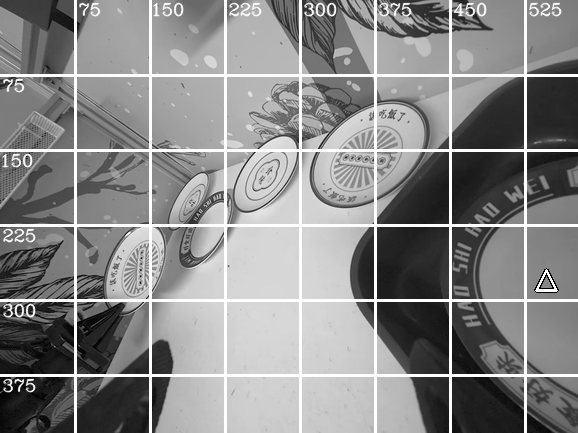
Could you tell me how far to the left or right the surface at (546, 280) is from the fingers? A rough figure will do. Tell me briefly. Roughly 185 millimetres right.
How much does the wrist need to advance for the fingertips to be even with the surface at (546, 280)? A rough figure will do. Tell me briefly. 71 millimetres.
